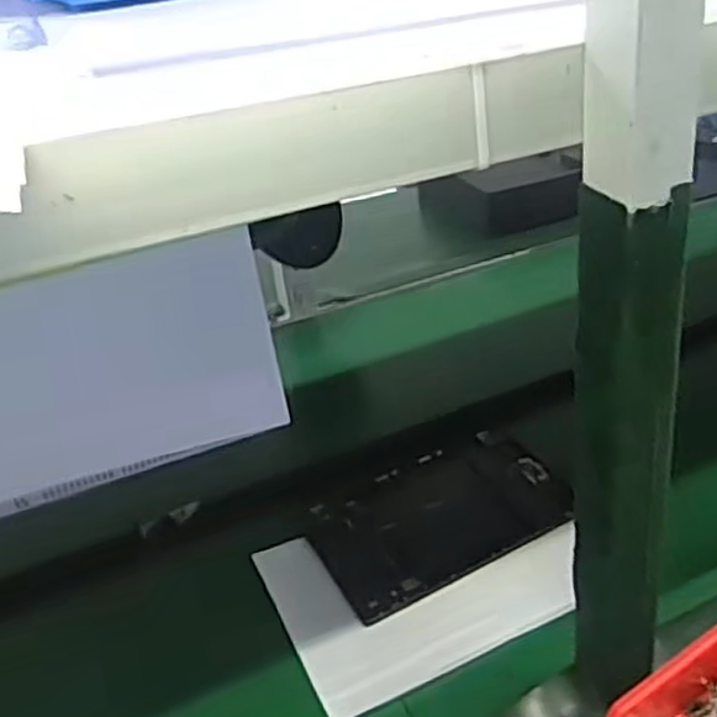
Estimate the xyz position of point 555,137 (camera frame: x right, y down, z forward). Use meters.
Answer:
(0.099, -0.111, 0.402)

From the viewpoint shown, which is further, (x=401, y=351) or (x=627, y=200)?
(x=401, y=351)

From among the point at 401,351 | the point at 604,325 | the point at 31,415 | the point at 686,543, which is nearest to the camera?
the point at 604,325

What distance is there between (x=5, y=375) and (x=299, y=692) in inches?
18.97

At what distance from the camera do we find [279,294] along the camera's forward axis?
3.767 feet

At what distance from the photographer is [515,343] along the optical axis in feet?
3.780

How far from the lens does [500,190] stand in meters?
1.262

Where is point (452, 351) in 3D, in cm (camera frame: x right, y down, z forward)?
(13.9, -1.2, 119.6)

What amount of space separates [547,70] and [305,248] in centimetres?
73.4

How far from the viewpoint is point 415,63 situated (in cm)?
37.5

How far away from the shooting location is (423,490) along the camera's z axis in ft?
2.703

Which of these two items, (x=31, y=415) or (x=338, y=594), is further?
(x=31, y=415)

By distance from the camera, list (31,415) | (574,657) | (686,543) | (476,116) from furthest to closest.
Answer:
(31,415)
(686,543)
(574,657)
(476,116)

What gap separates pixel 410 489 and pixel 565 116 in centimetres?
49.8

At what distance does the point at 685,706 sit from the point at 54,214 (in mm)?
519

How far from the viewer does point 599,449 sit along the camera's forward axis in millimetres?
476

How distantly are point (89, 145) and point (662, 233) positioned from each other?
0.262 meters

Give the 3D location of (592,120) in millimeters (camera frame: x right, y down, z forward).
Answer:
(115, -117, 390)

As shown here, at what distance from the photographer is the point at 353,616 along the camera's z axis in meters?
0.710

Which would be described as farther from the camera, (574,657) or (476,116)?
(574,657)

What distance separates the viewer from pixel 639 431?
0.459 metres

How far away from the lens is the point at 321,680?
65.7 cm

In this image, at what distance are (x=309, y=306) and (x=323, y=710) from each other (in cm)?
62.8
